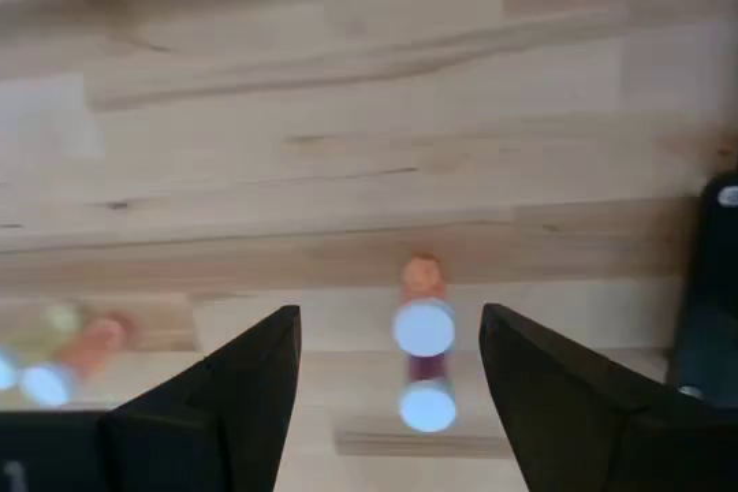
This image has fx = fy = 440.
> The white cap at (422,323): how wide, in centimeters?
Looks like 2.6 cm.
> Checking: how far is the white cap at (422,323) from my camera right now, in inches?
Roughly 7.7 in.
